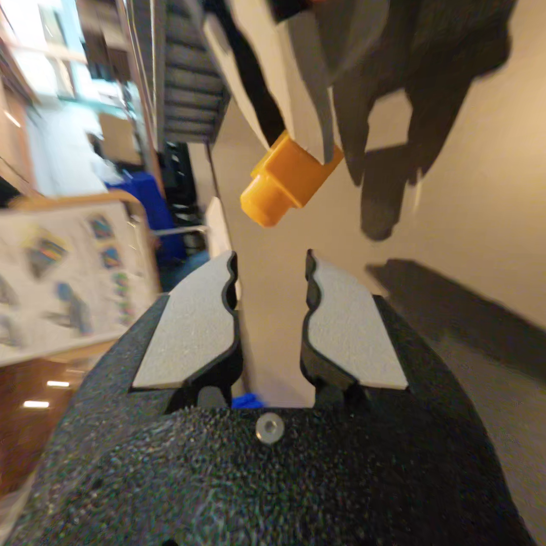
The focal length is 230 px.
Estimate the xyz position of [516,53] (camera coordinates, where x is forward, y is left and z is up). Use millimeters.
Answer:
(99, -105, 95)

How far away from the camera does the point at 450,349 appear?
143 mm

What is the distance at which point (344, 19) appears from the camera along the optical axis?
3.72 inches

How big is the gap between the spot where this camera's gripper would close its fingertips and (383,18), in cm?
11.8

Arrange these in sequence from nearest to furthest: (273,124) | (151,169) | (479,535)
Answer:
(479,535) → (273,124) → (151,169)

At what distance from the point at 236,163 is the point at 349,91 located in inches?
9.41

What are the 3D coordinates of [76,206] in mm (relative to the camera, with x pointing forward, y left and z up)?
(458, 393, 134)

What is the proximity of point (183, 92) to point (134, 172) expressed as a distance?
192.2 cm

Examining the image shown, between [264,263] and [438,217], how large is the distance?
24.0cm

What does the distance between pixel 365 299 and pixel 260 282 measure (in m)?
0.287

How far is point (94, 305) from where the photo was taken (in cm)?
47.9

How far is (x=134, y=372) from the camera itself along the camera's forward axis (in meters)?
0.064

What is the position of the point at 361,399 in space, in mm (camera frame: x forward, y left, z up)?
(62, -24, -34)

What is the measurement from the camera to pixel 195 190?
2.223 m

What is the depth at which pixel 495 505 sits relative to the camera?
1.65 inches

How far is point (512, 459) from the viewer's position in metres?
0.125

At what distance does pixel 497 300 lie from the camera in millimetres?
119

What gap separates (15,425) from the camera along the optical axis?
3733 mm

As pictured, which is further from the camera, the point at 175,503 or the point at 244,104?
the point at 244,104

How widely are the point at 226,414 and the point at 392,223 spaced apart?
0.160 meters

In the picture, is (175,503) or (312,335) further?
(312,335)

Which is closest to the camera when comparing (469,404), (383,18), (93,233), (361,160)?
(469,404)

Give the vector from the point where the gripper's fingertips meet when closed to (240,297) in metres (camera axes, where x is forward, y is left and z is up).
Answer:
(0.324, 0.065, -0.060)

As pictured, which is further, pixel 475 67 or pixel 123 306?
pixel 123 306

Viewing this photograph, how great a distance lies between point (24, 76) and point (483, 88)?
8447mm

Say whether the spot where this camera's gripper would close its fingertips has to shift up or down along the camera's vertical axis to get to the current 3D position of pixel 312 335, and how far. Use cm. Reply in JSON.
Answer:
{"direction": "down", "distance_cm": 3.2}

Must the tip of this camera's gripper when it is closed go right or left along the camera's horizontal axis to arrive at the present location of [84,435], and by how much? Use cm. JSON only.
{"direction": "left", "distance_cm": 4.2}
